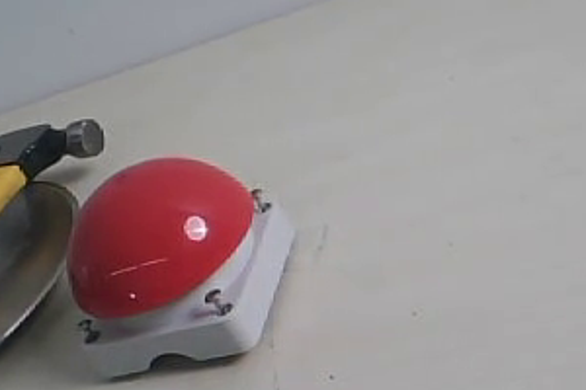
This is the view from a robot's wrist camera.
From this photo, how wide is the red button? Round it.
~9 cm

distance the hammer at (6,162) and the red button at (167,221)
Round it.
~21 cm

whats closer to the camera the hammer or the red button
the red button

